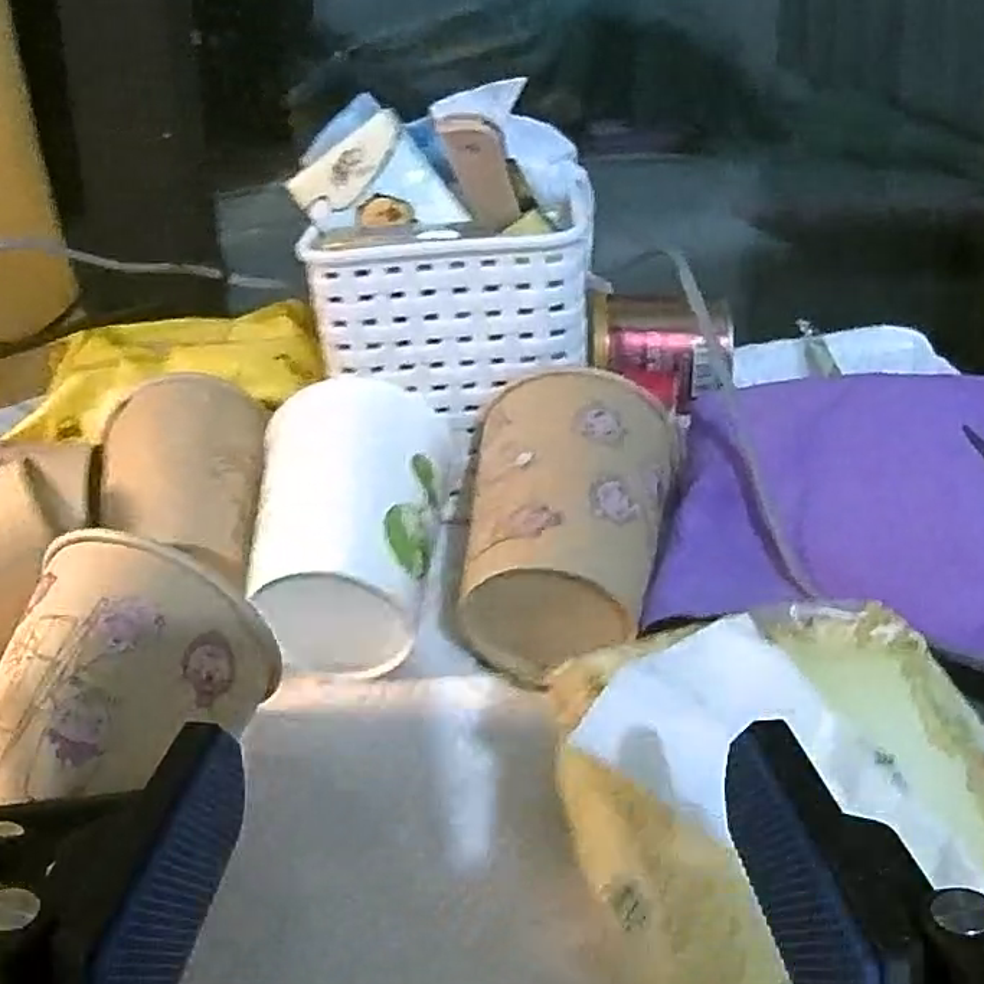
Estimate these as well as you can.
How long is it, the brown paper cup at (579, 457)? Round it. Taking its longest dimension, the brown paper cup at (579, 457) measures about 11 centimetres.
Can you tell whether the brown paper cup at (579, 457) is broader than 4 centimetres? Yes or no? yes
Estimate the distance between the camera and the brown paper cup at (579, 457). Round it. The camera's distance to the brown paper cup at (579, 457) comes out to 27 centimetres.
